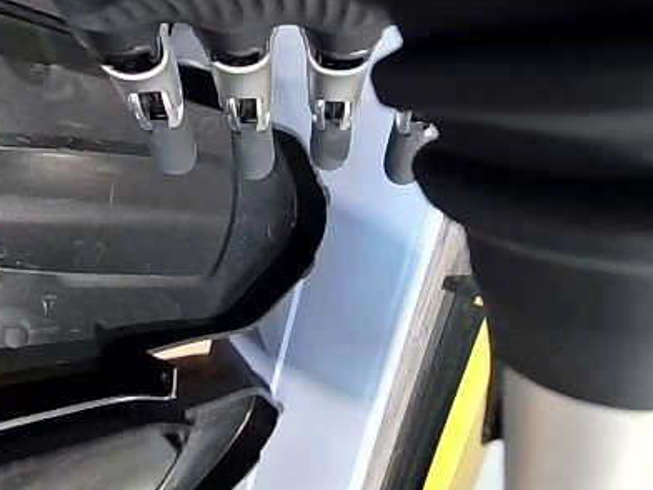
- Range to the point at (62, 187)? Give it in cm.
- 23 centimetres.
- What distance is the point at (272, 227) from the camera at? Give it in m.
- 0.33 metres.
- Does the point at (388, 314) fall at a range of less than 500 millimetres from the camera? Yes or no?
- Yes.
